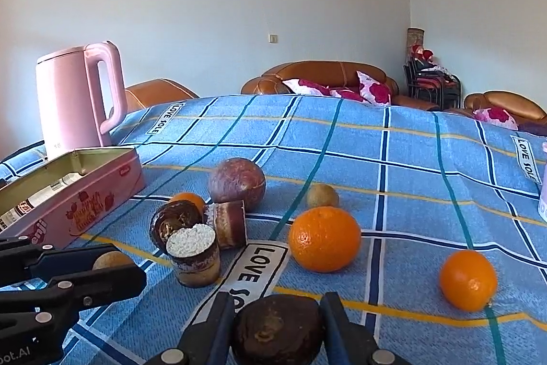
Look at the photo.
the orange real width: 4.7 centimetres
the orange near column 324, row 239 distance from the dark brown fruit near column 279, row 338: 9.0 centimetres
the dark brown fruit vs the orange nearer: the dark brown fruit
